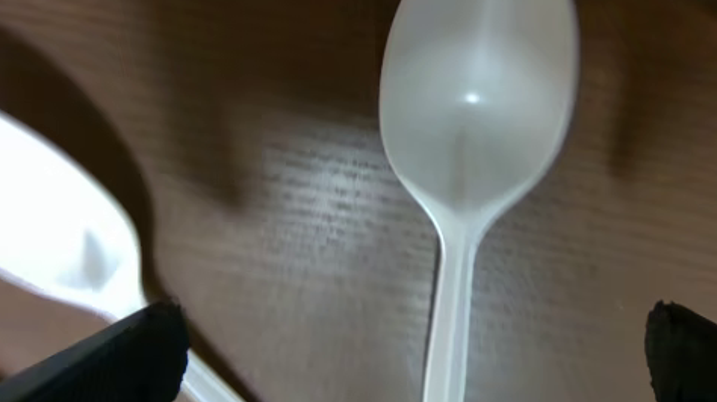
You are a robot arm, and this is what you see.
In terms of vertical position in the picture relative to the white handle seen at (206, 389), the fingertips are further up.
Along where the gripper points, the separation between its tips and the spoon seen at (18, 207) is 2.2 cm.
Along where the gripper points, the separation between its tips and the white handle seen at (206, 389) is 2.6 cm.
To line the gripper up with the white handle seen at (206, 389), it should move 5.8 cm left and 5.0 cm down.
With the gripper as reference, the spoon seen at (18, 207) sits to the left.
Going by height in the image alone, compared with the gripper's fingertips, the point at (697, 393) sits lower.
